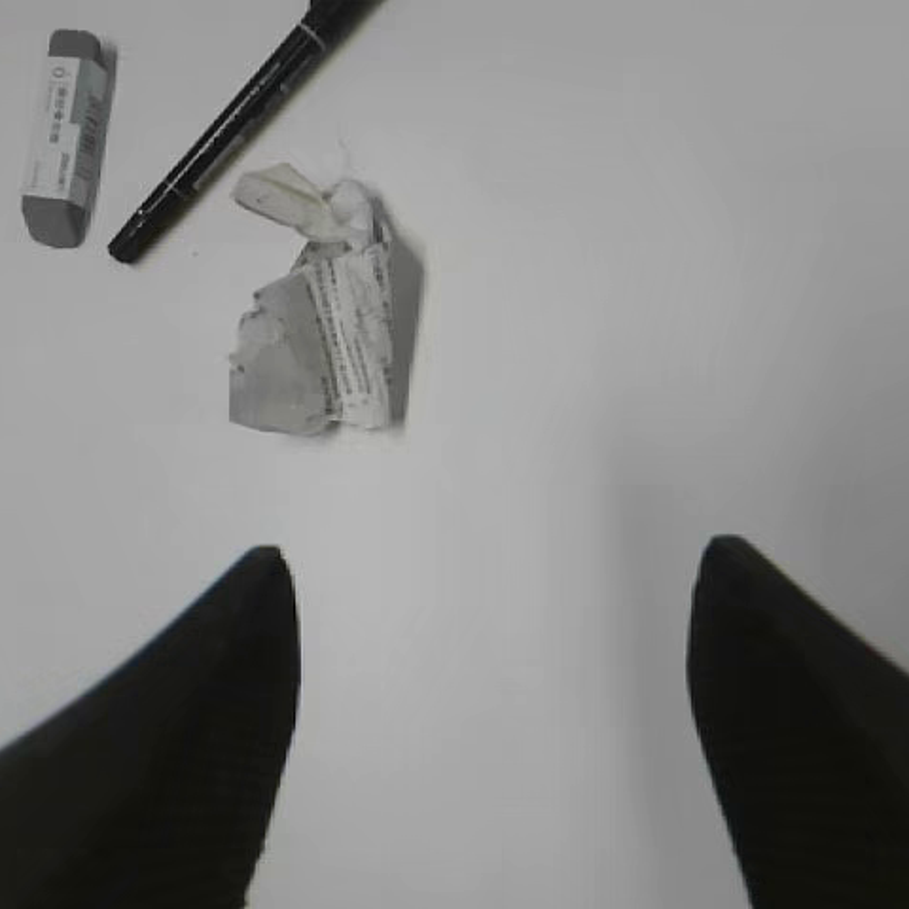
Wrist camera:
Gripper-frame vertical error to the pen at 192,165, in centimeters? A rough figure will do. up: 3cm
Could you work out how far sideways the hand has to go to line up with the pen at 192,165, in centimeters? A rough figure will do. left: 9cm
